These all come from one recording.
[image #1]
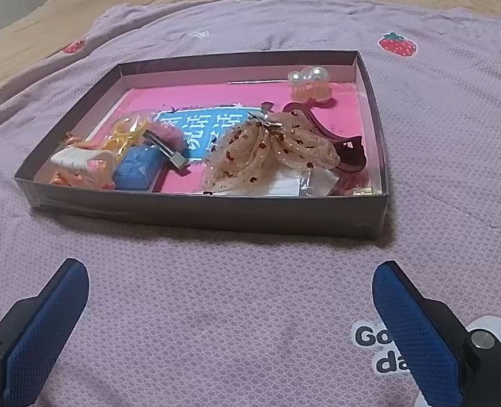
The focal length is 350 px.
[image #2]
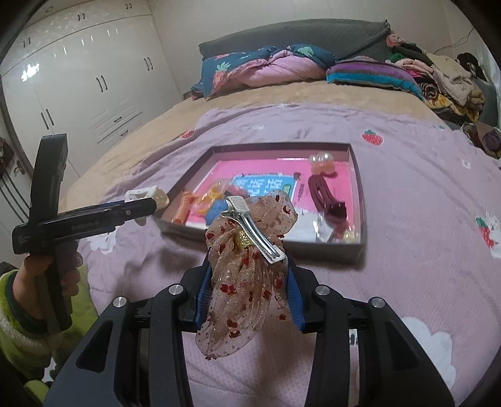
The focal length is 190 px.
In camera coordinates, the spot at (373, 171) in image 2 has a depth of 29.1cm.
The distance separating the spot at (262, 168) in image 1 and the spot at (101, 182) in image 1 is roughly 13.0cm.
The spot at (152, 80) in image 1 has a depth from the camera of 41.9cm.
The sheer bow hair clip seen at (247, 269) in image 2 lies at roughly 10.4cm from the camera.
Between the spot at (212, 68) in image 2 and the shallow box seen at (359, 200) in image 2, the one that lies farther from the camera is the spot at (212, 68) in image 2.
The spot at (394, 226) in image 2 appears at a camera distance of 20.4cm.
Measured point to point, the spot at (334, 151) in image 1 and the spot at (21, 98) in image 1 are 47.5cm apart.
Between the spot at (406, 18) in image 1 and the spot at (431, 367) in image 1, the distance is 60.9cm.
